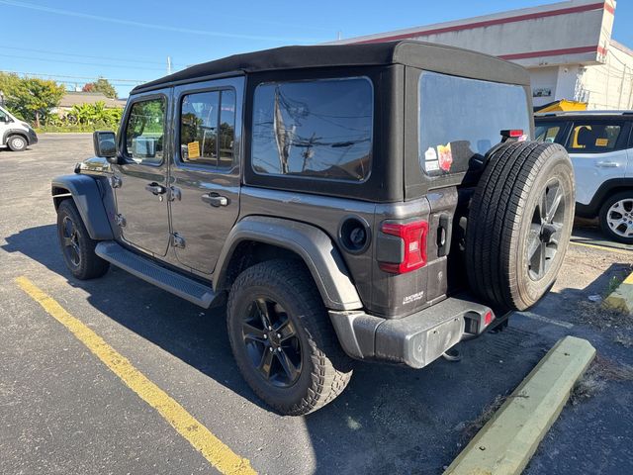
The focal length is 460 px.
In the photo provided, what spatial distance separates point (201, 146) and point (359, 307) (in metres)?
1.66

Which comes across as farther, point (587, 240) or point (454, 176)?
point (587, 240)

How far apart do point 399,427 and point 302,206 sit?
4.61 feet

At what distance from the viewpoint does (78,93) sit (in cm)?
7425

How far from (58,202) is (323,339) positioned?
13.4 feet

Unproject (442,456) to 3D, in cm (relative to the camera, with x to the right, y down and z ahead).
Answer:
(67, 116, 244)

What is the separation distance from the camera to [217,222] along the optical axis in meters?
3.03

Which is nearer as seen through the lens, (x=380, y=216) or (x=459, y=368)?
(x=380, y=216)

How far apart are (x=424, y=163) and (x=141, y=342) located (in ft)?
8.73

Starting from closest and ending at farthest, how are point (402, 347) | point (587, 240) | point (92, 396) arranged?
point (402, 347) → point (92, 396) → point (587, 240)

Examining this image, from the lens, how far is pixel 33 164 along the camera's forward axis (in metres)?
15.1

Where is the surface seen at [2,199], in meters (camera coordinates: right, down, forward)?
(-6.51, -0.79, 9.55)

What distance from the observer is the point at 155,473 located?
7.68 feet

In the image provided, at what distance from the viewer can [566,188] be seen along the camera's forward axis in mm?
2797

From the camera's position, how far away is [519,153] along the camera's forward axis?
2430mm

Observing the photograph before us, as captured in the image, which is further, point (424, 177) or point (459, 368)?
point (459, 368)

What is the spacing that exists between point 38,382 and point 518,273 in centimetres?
312

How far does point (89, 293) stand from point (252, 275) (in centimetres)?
278

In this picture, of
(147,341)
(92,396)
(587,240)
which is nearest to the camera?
(92,396)

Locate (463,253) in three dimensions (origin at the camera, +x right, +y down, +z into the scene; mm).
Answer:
(806, 90, 2527)

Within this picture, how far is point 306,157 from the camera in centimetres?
251

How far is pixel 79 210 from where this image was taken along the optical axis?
4.47m

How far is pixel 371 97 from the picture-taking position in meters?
2.20
